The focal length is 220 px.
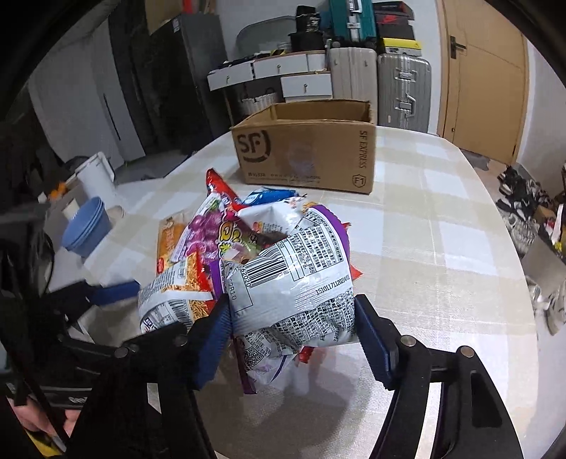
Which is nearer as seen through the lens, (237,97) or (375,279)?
(375,279)

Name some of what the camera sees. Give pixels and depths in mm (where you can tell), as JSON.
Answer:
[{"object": "white kettle", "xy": [97, 180]}, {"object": "box", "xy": [308, 148], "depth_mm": 281}]

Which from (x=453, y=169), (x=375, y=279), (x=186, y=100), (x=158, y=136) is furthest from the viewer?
(x=158, y=136)

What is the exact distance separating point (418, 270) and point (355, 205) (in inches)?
5.11

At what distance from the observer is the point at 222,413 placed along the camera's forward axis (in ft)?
0.43

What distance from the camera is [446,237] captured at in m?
0.23

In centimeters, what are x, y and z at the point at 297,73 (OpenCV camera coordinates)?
(3.5, -132.1, 128.8)

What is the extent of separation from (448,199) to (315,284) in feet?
1.03

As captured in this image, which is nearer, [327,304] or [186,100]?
[327,304]

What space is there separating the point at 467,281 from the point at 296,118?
1.361 feet

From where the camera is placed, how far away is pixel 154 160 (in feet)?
7.28

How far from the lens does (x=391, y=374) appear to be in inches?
2.40

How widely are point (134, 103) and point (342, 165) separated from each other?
3.09 metres

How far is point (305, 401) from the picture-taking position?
0.451ft

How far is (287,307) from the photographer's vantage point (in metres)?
0.10

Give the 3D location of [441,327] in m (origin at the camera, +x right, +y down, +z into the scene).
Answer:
(0.140, 0.078, 0.159)

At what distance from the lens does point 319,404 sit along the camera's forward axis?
13.4 cm

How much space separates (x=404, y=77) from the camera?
1.21 m
